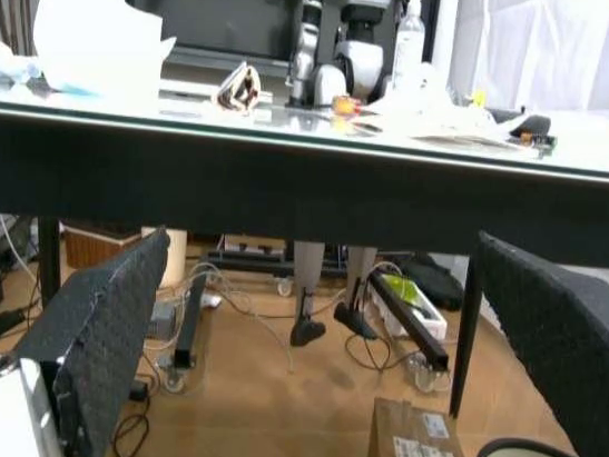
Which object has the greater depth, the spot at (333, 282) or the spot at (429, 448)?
Of the spot at (333, 282) and the spot at (429, 448), the more distant from the viewpoint is the spot at (333, 282).

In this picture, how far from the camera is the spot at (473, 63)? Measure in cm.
The distance from the camera to the spot at (473, 63) is 214.5 centimetres.

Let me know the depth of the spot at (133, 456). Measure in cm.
The camera depth at the spot at (133, 456) is 102.1 centimetres.

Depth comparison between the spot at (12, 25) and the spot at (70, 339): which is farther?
Ranking the spot at (12, 25) and the spot at (70, 339) by depth, the farther comes out as the spot at (12, 25).

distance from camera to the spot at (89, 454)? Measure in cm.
The spot at (89, 454) appears at a camera distance of 7.3 centimetres.

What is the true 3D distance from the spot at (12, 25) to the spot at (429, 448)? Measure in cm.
A straight line from the spot at (12, 25) to the spot at (429, 448) would be 260.4 centimetres long.

